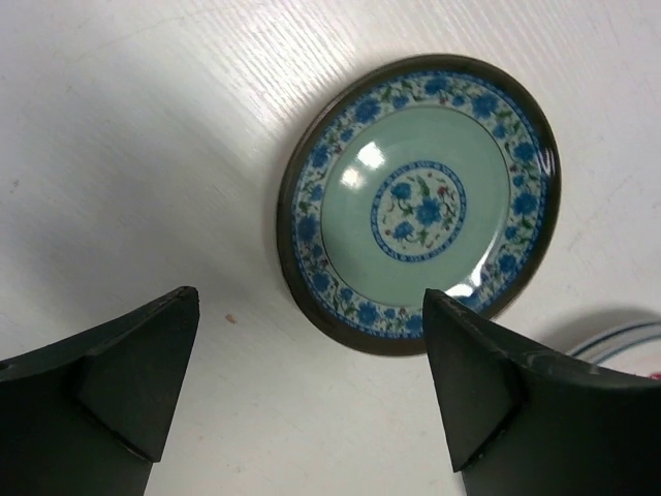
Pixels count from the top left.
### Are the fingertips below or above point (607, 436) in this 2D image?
Above.

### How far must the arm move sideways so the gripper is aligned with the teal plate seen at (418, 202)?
Right: 5.4 cm.

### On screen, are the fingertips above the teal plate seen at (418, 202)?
No.

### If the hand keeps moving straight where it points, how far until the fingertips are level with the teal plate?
7.0 cm.

